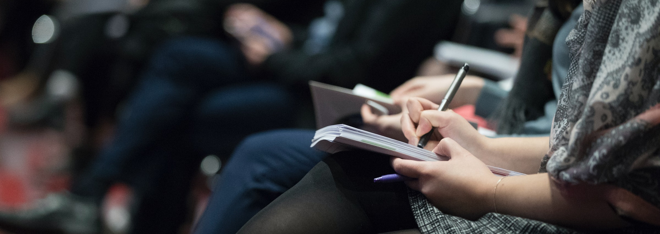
> What's the physical length of the folded booklet seen at (377,144)?
(A) 0.20 m
(B) 0.53 m
(C) 0.86 m
(D) 0.33 m
A
